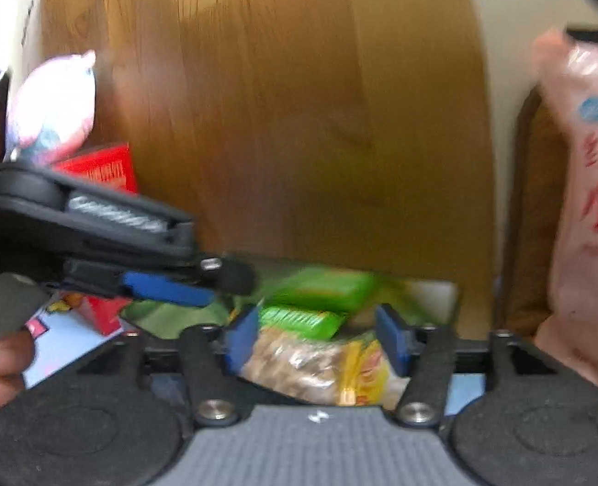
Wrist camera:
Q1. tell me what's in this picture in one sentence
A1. a black gripper with blue pads is in front of a container of shiny green, yellow and clear packets, with a wooden panel behind it and a pink package off to the right.

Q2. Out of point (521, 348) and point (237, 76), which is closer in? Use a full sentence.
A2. Out of point (521, 348) and point (237, 76), closest to the camera is point (521, 348).

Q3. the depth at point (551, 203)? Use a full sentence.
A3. The distance from the camera to point (551, 203) comes out to 20.1 cm.

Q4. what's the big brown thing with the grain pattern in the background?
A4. it's a wooden panel, maybe the back of a piece of furniture.

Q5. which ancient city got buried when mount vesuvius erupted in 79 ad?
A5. pompeii was buried in that eruption, along with nearby towns like herculaneum.

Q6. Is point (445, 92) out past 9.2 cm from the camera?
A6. yes

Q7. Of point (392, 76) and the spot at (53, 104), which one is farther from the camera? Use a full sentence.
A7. When the spot at (53, 104) and point (392, 76) are compared by camera distance, the farther is the spot at (53, 104).

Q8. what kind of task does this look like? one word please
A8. packing

